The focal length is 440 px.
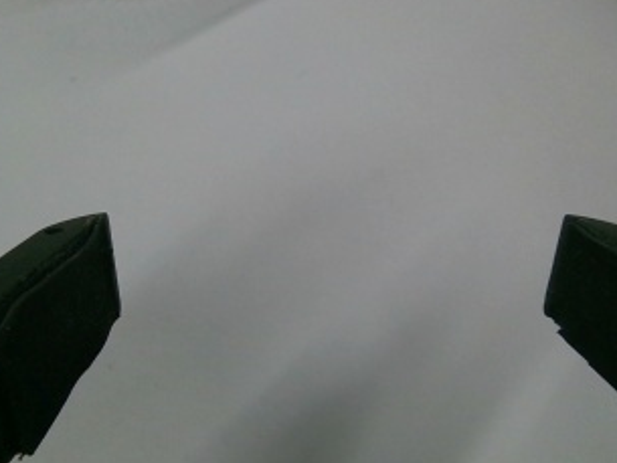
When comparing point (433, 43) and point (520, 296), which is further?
point (433, 43)

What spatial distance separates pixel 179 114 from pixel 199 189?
0.143 ft

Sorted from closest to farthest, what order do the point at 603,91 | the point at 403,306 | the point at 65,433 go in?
1. the point at 65,433
2. the point at 403,306
3. the point at 603,91

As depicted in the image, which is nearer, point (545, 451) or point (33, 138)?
point (545, 451)

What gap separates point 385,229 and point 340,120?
2.36 inches

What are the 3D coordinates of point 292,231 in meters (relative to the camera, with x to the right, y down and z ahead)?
(-0.006, 0.000, 0.174)

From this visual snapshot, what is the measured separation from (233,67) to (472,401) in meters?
0.18

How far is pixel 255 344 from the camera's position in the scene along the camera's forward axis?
0.15 m

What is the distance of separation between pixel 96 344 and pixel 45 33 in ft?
0.69

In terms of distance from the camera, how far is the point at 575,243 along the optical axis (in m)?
0.08

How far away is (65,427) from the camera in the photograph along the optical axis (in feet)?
0.44

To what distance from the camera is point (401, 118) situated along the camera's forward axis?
8.14 inches

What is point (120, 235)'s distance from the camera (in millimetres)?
168

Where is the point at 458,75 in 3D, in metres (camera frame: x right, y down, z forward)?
(0.076, -0.079, 0.224)

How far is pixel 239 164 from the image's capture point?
0.19 meters

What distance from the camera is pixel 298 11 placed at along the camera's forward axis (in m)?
0.24

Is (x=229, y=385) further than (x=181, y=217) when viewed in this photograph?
No

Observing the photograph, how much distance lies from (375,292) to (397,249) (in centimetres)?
2.1

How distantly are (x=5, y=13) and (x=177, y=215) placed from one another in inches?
6.45

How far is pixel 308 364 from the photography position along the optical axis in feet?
0.49

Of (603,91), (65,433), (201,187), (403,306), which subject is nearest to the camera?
(65,433)

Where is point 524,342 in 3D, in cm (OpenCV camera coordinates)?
(7.7, 4.0, 15.7)

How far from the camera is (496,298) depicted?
16.5cm
